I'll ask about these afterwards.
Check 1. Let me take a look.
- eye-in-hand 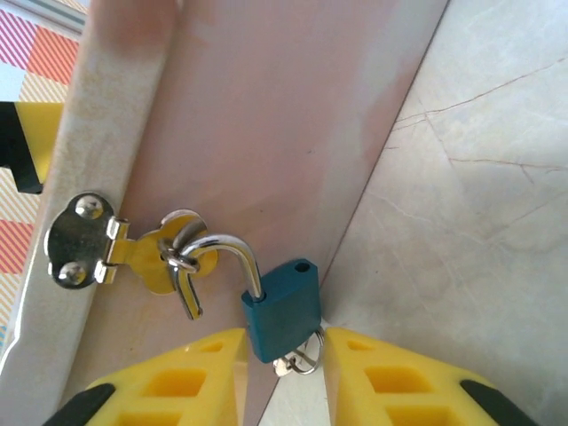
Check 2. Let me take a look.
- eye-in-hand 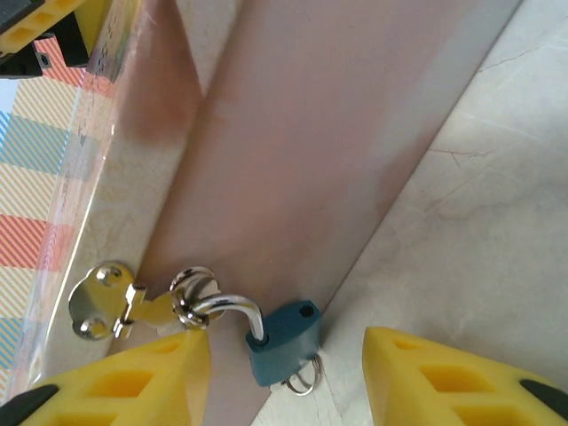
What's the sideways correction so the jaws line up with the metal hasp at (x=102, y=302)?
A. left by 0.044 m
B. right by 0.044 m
A
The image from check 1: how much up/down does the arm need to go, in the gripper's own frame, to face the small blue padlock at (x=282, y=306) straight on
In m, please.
Up by 0.003 m
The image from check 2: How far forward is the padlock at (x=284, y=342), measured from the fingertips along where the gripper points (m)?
0.013 m
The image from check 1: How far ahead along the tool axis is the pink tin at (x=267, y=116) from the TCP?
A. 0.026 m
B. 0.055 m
A
